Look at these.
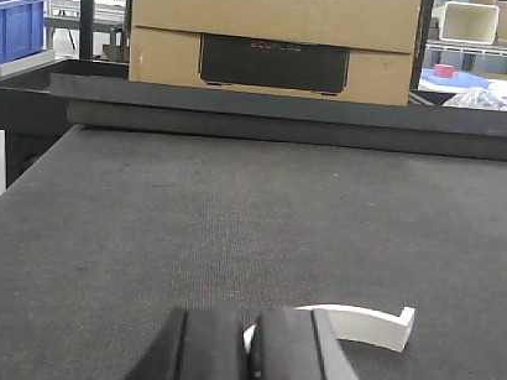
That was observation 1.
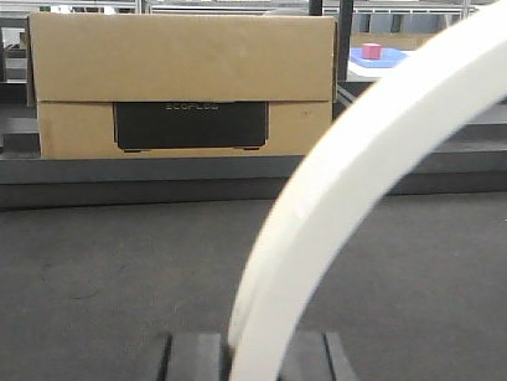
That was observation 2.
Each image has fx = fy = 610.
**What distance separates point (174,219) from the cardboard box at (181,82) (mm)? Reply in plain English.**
Best guess: 203 mm.

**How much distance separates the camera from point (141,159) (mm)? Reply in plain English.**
Depth: 908 mm.

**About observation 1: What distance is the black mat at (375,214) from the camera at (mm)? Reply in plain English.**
It's roughly 688 mm from the lens.

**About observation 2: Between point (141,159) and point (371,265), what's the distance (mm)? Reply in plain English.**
It comes to 368 mm.

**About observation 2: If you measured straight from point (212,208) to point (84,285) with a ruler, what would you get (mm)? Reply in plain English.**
Around 269 mm.

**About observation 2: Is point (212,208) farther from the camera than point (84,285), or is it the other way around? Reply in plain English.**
It would be point (212,208).

